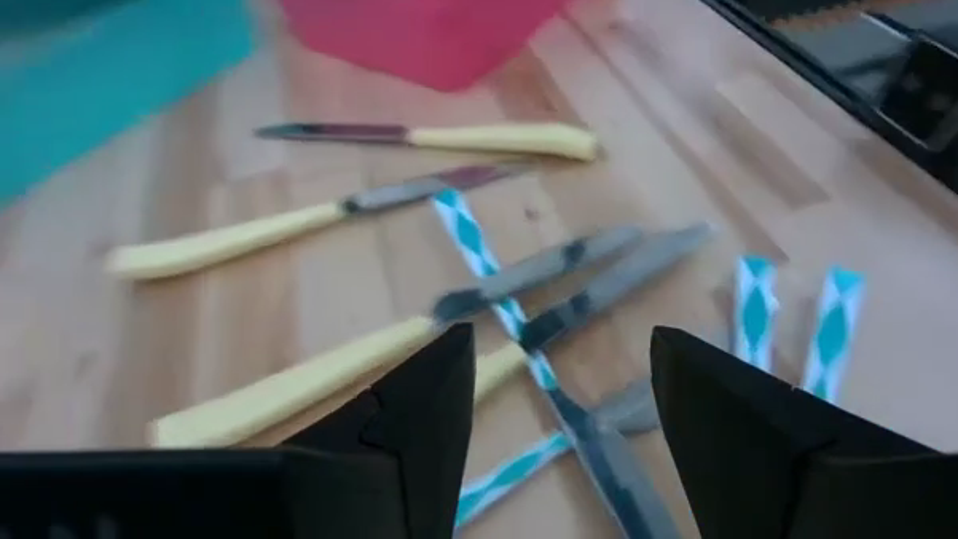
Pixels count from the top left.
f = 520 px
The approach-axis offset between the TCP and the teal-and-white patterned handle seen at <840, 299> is 89 millimeters.
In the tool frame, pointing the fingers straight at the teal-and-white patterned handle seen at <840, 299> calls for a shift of 118 millimeters to the right and 30 millimeters down.
